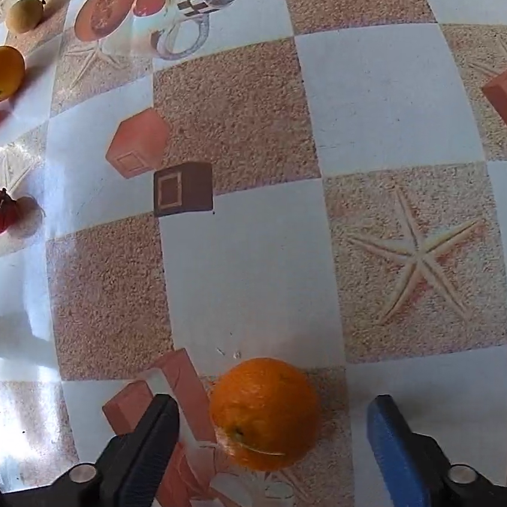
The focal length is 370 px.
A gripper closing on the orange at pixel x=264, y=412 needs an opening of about 4 centimeters.
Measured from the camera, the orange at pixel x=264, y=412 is 12 centimeters away.
